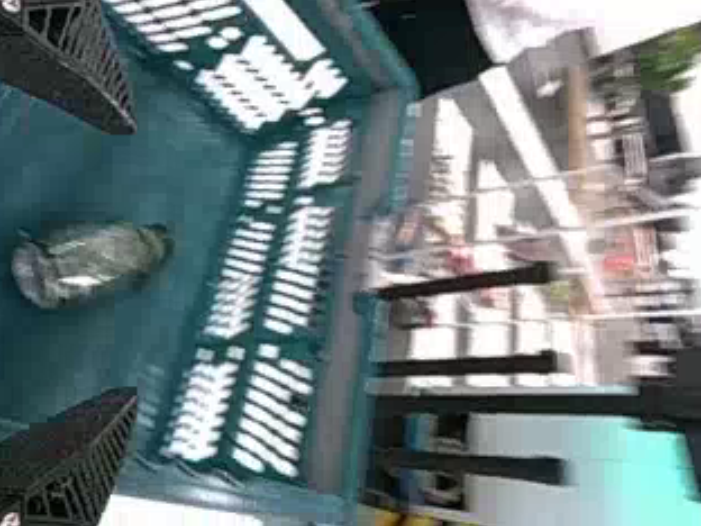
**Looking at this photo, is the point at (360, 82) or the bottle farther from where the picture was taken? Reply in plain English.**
Comparing the point at (360, 82) with the bottle, the object at greater depth is the point at (360, 82).

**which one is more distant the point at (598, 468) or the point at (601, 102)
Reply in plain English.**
Of the point at (598, 468) and the point at (601, 102), the more distant from the viewpoint is the point at (601, 102).

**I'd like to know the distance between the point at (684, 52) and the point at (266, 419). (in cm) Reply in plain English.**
The distance from the point at (684, 52) to the point at (266, 419) is 643.2 cm.

